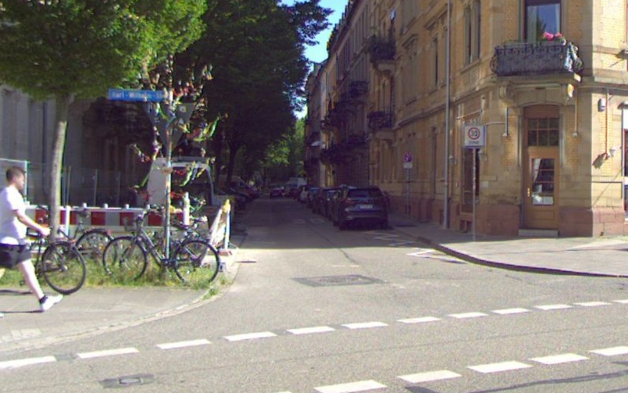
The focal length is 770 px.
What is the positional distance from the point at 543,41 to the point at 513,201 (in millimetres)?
4632

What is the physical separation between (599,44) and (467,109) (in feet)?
16.8

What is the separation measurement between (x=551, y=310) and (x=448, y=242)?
35.4 feet

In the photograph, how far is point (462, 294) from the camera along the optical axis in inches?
383

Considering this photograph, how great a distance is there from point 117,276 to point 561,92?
49.8 feet

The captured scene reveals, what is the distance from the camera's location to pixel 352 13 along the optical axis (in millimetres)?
62075

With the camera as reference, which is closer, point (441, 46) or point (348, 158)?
point (441, 46)

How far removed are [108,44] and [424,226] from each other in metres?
13.1

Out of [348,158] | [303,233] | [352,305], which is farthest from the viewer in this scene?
[348,158]

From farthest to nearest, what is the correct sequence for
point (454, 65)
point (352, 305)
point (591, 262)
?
point (454, 65) > point (591, 262) > point (352, 305)

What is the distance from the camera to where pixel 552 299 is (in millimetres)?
9207

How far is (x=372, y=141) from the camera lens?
4845 cm

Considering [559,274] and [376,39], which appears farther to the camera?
[376,39]

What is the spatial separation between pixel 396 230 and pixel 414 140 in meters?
12.3

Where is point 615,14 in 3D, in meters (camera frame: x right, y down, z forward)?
(8.92, -5.17, 21.89)

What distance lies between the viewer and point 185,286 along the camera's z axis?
429 inches

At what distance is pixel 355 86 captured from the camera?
178 ft

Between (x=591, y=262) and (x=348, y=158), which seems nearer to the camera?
(x=591, y=262)

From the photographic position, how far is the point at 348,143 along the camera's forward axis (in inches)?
2400

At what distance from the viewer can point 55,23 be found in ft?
44.2

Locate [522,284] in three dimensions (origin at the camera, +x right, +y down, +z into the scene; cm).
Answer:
(289, 117, 1039)

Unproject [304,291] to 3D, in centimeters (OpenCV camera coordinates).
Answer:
(-10, 119, 1011)

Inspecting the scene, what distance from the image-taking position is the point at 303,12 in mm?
38314
